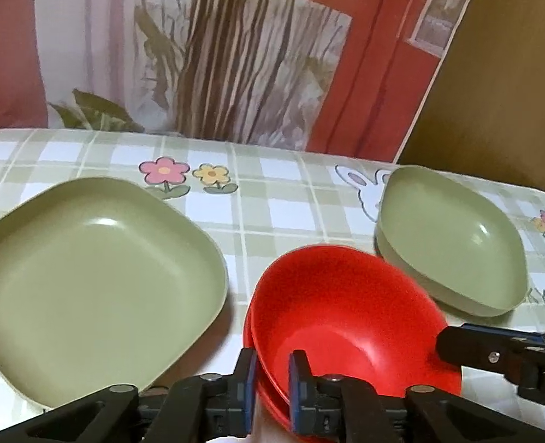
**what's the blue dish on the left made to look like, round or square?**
it's green, not blue, and looks rounded

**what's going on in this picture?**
a black gripper is at a red bowl on a checked, flower-patterned surface, with a green dish on either side and a printed backdrop behind.

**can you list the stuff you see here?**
two green dishes, a red bowl, a black gripper, a checked floral surface, a printed backdrop

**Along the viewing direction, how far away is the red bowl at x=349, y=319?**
about 217 mm

